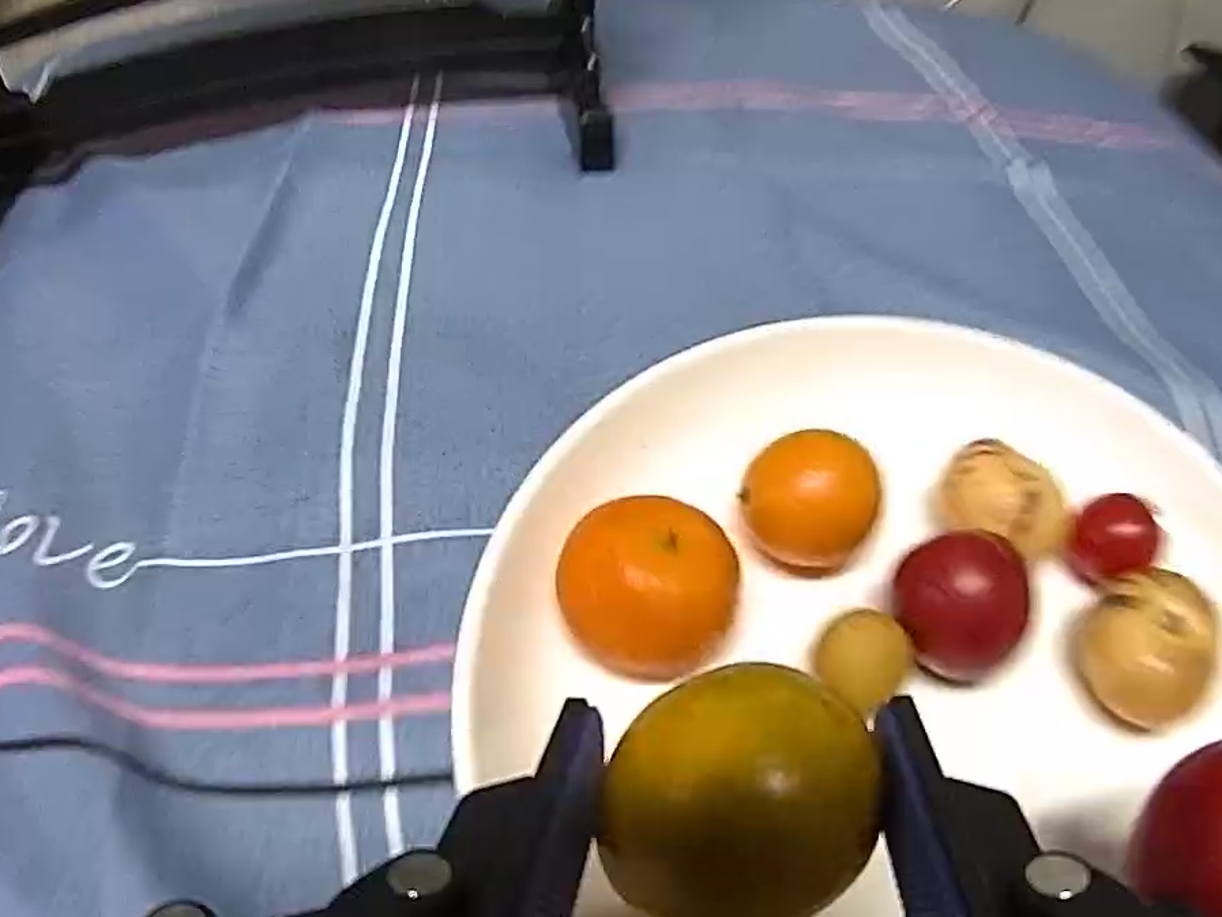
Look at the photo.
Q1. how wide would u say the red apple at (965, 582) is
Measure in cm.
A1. 3.4

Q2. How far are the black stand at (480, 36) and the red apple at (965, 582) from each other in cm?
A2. 35.2

